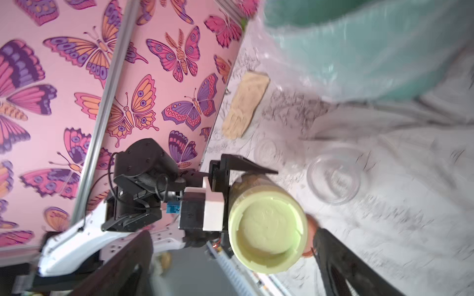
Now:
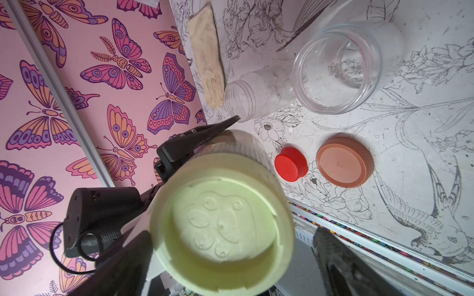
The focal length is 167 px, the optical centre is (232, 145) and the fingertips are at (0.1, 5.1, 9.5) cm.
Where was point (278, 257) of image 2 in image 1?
[290, 257]
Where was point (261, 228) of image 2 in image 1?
[286, 238]
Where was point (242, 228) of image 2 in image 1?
[277, 233]
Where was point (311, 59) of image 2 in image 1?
[321, 161]
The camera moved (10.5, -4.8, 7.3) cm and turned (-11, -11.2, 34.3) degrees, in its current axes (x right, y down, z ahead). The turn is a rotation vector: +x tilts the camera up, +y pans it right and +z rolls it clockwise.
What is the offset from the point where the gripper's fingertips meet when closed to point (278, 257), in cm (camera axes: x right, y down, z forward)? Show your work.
In image 1: (290, 257)
Lens distortion: small
Corrected for the turn = (290, 257) rotated by (11, 11.2, -34.3) degrees = (369, 166)
Parallax in x = 369 - 278 = 91 px
Pixels from centre = 369 - 232 = 137 px
Depth = (focal length * move right - pixels from centre * move ahead) / parallax = (167 * 10.5 - 137 * 7.3) / 91 = (1753.5 - 1000.1) / 91 = 753.4 / 91 = 8.3 cm
Right of the camera: about 2.2 cm
Down from the camera: about 5.2 cm
From the fingertips = (right, down, depth) - fingertips = (2.2, 5.2, 8.3) - (0.1, 5.1, 9.5) = (2.1, 0.1, -1.2) cm
Would the fingertips close on that exact spot? maybe
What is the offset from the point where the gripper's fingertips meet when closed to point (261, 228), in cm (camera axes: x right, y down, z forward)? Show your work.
In image 1: (286, 238)
Lens distortion: small
Corrected for the turn = (286, 238) rotated by (11, 11.2, -34.3) degrees = (356, 152)
Parallax in x = 356 - 261 = 95 px
Pixels from centre = 356 - 232 = 124 px
Depth = (focal length * move right - pixels from centre * move ahead) / parallax = (167 * 10.5 - 124 * 7.3) / 95 = (1753.5 - 905.2) / 95 = 848.3 / 95 = 8.9 cm
Right of the camera: about 1.5 cm
Down from the camera: about 4.1 cm
From the fingertips = (right, down, depth) - fingertips = (1.5, 4.1, 8.9) - (0.1, 5.1, 9.5) = (1.4, -1.0, -0.6) cm
Would the fingertips close on that exact spot? maybe
